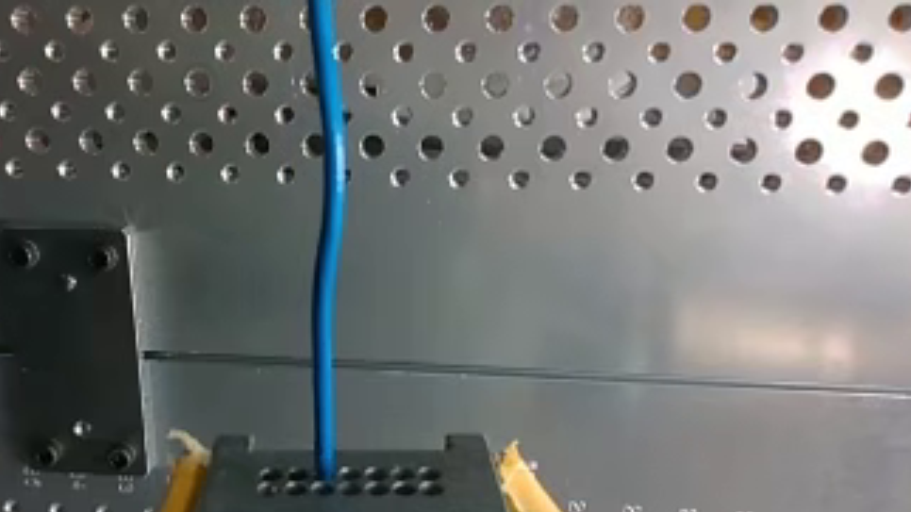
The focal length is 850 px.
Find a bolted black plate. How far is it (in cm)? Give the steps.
Position in the image: (63, 267)
Edges: (59, 226), (79, 471)
Apparent size = √((79 − 59)² + (471 − 226)²) = 246 px
Physical size ≈ 9.8 cm
Distance = focal length × physical size ÷ apparent size = 850 × 9.8 ÷ 246 = 33.9 cm
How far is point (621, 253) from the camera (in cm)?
29.1
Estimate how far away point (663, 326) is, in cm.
29.8
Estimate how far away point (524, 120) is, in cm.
28.4
